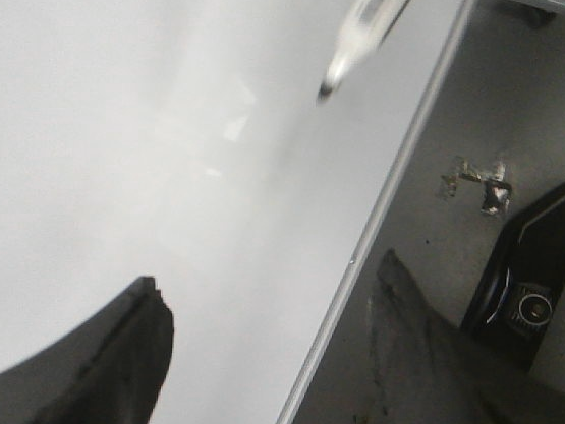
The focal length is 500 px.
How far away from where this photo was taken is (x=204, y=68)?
0.912ft

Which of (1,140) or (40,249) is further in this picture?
(40,249)

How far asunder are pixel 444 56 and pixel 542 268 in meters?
0.620

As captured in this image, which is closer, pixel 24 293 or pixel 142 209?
pixel 24 293

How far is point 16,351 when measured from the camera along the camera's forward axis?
0.252 m

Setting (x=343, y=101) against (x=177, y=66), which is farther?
(x=343, y=101)

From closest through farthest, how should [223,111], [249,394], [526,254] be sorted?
1. [223,111]
2. [249,394]
3. [526,254]

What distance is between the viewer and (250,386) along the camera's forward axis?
37.3 cm

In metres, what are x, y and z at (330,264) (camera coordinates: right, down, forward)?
(0.038, 0.042, 0.396)

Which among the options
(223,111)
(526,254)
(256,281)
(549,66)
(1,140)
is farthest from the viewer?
(549,66)

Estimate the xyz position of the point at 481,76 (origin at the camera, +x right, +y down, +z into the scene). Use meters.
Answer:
(0.433, -0.296, 1.103)

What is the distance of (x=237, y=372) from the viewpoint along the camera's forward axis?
0.360m

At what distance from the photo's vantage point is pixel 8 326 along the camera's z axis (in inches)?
9.68

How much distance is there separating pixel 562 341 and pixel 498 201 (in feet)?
1.199

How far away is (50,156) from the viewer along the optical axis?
238 millimetres

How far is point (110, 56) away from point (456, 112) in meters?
0.989

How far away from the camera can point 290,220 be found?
0.355m

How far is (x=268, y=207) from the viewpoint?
0.337 m

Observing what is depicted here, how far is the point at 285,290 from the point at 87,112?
0.193 meters

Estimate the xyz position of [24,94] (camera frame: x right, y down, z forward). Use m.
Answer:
(-0.116, -0.053, 0.223)

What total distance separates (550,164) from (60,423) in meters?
1.160

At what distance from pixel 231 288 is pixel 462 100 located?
0.929 metres

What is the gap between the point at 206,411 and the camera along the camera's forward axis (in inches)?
13.81
